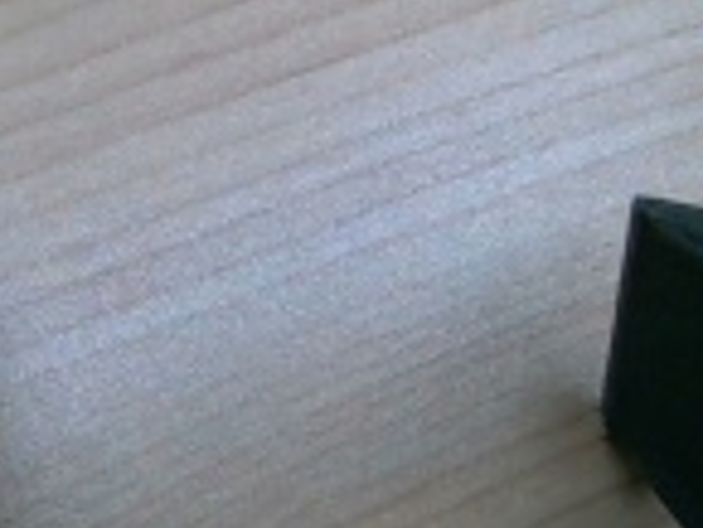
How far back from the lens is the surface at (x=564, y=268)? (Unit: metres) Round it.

0.12m

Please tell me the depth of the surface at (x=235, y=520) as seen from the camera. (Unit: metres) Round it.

0.10m

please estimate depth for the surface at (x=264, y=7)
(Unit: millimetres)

130mm

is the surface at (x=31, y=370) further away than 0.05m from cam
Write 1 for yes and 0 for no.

1

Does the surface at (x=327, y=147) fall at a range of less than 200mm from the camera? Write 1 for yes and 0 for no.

1

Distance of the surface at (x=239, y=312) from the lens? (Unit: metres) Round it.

0.11m

